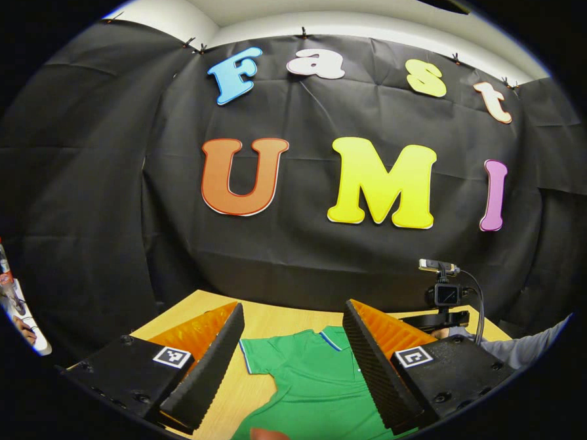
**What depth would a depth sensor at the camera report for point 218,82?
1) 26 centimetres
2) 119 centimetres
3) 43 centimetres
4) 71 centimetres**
4

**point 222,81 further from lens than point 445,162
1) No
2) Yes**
2

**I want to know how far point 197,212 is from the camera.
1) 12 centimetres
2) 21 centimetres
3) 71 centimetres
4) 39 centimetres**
3

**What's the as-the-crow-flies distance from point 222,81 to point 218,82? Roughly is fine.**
2 centimetres

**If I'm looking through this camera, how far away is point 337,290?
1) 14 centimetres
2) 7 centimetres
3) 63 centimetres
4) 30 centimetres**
3

